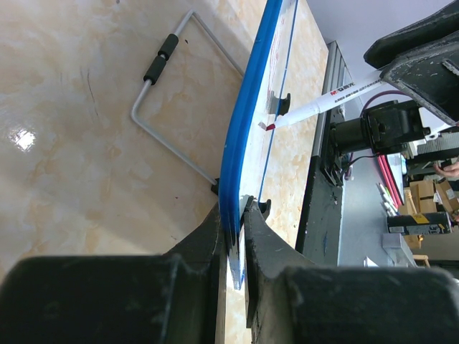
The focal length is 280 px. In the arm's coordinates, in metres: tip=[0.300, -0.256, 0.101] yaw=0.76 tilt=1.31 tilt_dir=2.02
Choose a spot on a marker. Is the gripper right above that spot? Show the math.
Marker: pixel (349, 91)
Going straight down, the gripper lands at: (143, 222)
Offset right in the picture ≈ 0.047 m
Offset up in the picture ≈ 0.073 m
Picture right, in the arm's axes = (cos(yaw), sin(yaw)) = (cos(0.76), sin(0.76)) = (0.725, 0.689)
Picture up, in the arm's axes = (-sin(yaw), cos(yaw)) = (-0.689, 0.725)
Move = offset right × picture right + offset up × picture up = 0.047 × (0.725, 0.689) + 0.073 × (-0.689, 0.725) = (-0.016, 0.085) m
Target = tip + move = (0.300, -0.256) + (-0.016, 0.085) = (0.284, -0.171) m
Length of the move = √((-0.016)² + 0.085²) = 0.086 m
Lined up (within 0.02 m)? 0.086 ≥ 0.02, so no
